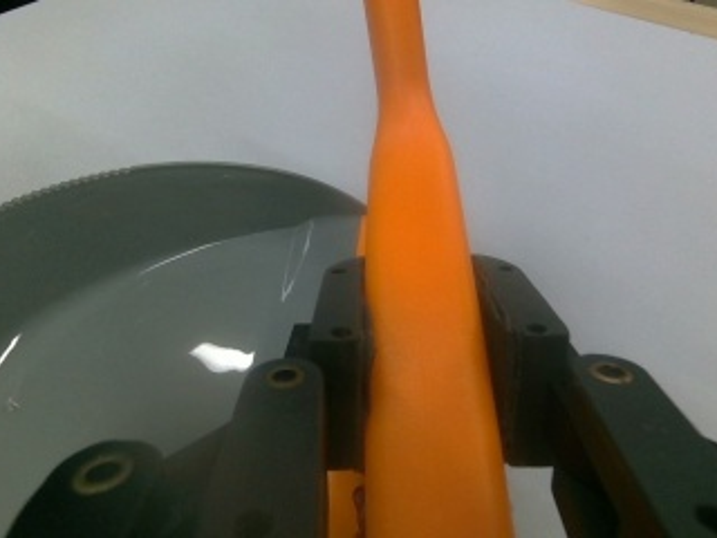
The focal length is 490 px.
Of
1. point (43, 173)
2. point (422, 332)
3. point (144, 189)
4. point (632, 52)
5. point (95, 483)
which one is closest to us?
point (95, 483)

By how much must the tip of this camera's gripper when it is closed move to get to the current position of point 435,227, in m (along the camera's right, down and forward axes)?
(0.006, -0.016, 0.004)

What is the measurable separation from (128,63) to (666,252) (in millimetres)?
304

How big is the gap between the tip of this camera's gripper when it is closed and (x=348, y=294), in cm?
2.3

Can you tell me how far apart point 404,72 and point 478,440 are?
13.5cm

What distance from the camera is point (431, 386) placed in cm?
8.2

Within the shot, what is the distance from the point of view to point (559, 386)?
73 millimetres

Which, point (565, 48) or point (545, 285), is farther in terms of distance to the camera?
point (565, 48)

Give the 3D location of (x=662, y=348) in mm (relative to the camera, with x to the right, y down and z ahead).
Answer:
(99, 26, 155)

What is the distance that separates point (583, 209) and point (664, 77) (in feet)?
0.40

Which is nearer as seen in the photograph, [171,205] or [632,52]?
[171,205]

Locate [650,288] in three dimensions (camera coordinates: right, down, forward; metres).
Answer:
(0.105, 0.007, 0.171)

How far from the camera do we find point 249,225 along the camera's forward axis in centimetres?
19.8

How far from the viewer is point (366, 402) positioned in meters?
0.08

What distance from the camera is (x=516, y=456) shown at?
7.9cm

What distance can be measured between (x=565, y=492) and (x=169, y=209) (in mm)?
167

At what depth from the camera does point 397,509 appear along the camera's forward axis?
7.1 cm

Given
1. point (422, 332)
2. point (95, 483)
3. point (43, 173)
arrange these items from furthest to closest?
point (43, 173)
point (422, 332)
point (95, 483)

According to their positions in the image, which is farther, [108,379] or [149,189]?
[149,189]

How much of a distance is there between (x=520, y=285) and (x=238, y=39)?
0.928 ft

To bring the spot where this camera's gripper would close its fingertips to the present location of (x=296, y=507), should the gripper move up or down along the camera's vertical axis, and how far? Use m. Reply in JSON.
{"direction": "down", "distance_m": 0.017}

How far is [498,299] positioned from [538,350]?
1.5cm

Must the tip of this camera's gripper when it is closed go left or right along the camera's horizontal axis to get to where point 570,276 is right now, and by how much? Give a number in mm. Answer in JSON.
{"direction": "right", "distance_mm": 65}

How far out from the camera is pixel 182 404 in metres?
0.15

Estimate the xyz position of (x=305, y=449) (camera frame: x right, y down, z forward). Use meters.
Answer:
(-0.006, 0.021, 0.057)

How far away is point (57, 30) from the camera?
32.9 cm

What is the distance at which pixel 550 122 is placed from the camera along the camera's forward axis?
235 millimetres
